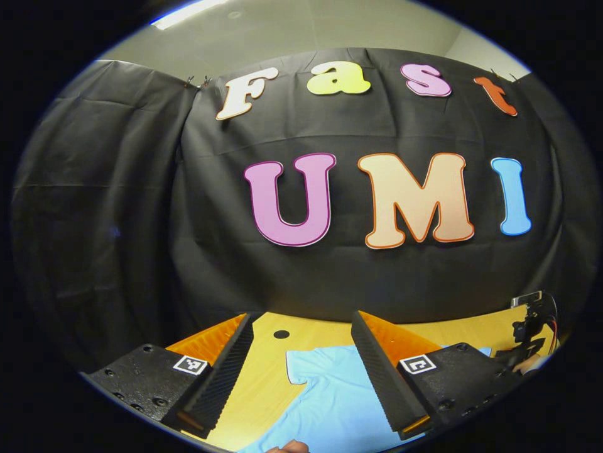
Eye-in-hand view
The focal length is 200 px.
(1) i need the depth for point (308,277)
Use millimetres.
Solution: 614
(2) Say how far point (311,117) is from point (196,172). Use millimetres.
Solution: 518
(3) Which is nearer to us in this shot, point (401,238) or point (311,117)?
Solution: point (401,238)
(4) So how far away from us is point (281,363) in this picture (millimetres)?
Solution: 410
